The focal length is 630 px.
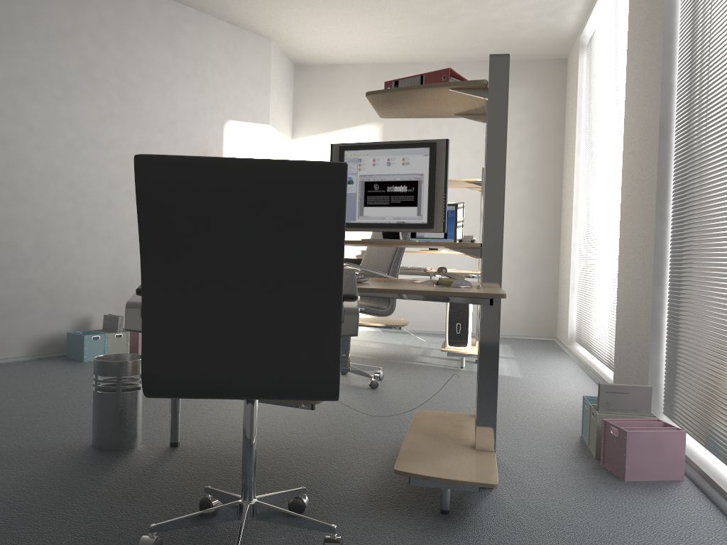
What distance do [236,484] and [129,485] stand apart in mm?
369

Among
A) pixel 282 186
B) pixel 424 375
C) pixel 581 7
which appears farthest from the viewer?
pixel 581 7

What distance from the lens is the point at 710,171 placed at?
8.68 feet

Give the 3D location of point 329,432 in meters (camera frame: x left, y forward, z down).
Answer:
(0.16, 2.94, 0.75)

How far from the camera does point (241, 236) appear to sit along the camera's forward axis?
4.89 feet

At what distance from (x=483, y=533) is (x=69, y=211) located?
4.08 meters

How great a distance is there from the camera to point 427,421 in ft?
8.72

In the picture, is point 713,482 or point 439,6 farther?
point 439,6

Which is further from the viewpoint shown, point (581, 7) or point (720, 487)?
point (581, 7)

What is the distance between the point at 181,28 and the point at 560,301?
177 inches

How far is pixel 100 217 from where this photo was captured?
4.99 meters

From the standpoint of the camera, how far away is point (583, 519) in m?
2.04

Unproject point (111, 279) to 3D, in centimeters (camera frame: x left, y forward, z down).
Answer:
(204, 509, 5)

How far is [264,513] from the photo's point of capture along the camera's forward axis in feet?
5.84

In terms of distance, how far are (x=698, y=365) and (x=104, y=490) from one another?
2392 mm

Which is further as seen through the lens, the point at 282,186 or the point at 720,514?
the point at 720,514

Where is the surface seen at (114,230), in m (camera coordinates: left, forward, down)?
(2.01, 5.09, -0.34)

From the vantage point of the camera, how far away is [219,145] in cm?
592

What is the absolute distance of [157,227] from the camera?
4.83ft

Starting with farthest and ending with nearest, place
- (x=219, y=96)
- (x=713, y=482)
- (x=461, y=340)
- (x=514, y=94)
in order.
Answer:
1. (x=514, y=94)
2. (x=219, y=96)
3. (x=461, y=340)
4. (x=713, y=482)

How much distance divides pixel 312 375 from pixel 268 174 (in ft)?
1.64

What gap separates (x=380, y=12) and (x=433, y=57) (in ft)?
4.43

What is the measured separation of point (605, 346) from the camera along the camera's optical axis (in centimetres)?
458
